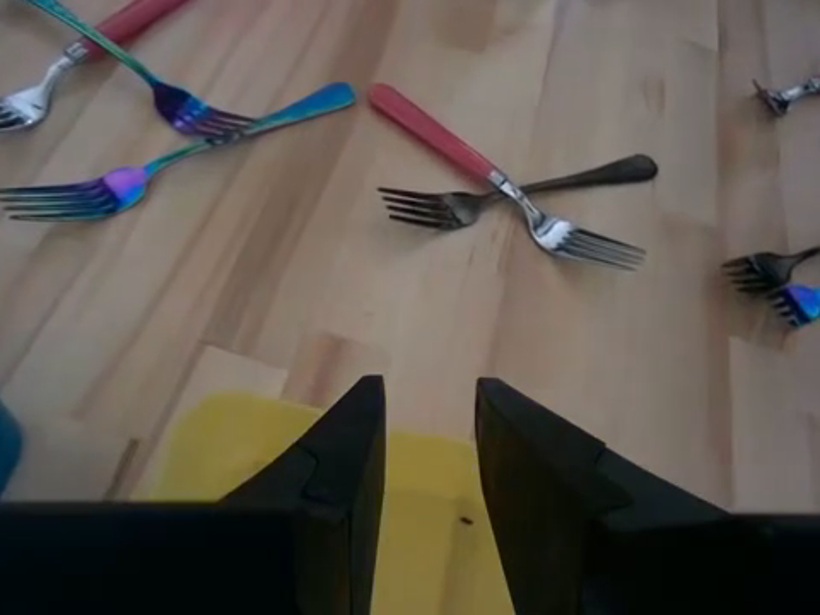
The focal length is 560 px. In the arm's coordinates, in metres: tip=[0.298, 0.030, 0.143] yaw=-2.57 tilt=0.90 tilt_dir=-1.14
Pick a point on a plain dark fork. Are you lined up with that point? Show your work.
Plain dark fork: at (433, 210)
Where the gripper would land if lowered straight down: (357, 536)
Error right in the picture ≈ 0.036 m
Error up in the picture ≈ 0.176 m
Picture right, in the arm's axes = (cos(yaw), sin(yaw)) = (cos(-2.57), sin(-2.57)) = (-0.841, -0.541)
Picture up, in the arm's axes = (-sin(yaw), cos(yaw)) = (0.541, -0.841)
Move = error right × picture right + error up × picture up = 0.036 × (-0.841, -0.541) + 0.176 × (0.541, -0.841) = (0.065, -0.167) m
Goal = tip + move = (0.298, 0.030) + (0.065, -0.167) = (0.363, -0.137) m
Distance to move = √(0.065² + (-0.167)²) = 0.179 m
Lined up (within 0.02 m)? 0.179 ≥ 0.02, so no
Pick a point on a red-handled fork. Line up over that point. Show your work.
Red-handled fork: at (16, 111)
Where the gripper would land if lowered straight down: (357, 536)
Error right in the picture ≈ -0.197 m
Error up in the picture ≈ 0.209 m
Picture right, in the arm's axes = (cos(yaw), sin(yaw)) = (cos(-2.57), sin(-2.57)) = (-0.841, -0.541)
Picture up, in the arm's axes = (-sin(yaw), cos(yaw)) = (0.541, -0.841)
Move = error right × picture right + error up × picture up = -0.197 × (-0.841, -0.541) + 0.209 × (0.541, -0.841) = (0.279, -0.069) m
Goal = tip + move = (0.298, 0.030) + (0.279, -0.069) = (0.577, -0.039) m
Distance to move = √(0.279² + (-0.069)²) = 0.287 m
Lined up already (within 0.02 m)? 0.287 ≥ 0.02, so no
